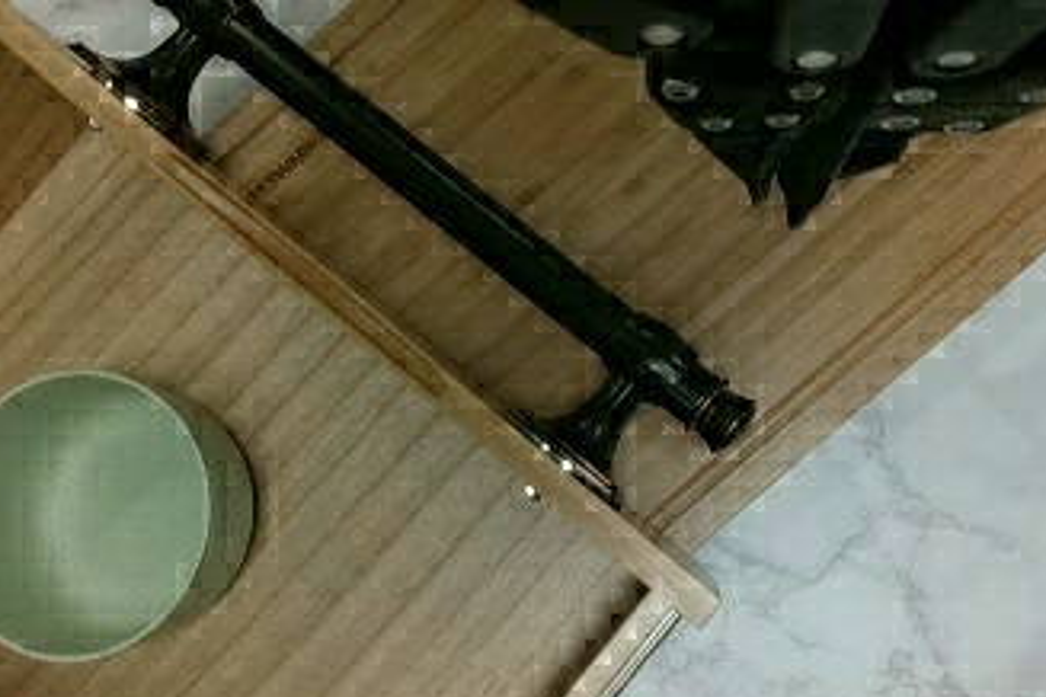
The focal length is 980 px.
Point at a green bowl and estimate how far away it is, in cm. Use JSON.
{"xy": [81, 516], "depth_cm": 42.4}
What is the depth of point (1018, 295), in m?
0.44
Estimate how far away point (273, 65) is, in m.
0.38
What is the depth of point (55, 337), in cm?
44.2
